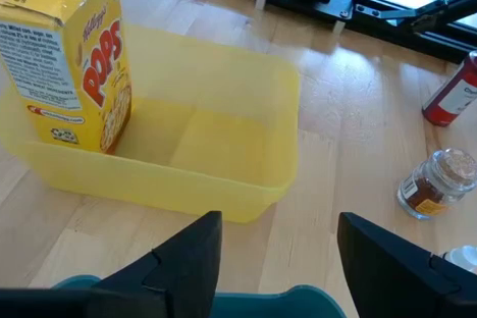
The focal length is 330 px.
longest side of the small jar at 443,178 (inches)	2.6
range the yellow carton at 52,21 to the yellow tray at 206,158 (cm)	15.1
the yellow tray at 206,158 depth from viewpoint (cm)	28.1
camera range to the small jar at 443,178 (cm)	25.1
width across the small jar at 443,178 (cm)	3.8
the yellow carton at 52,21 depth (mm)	156
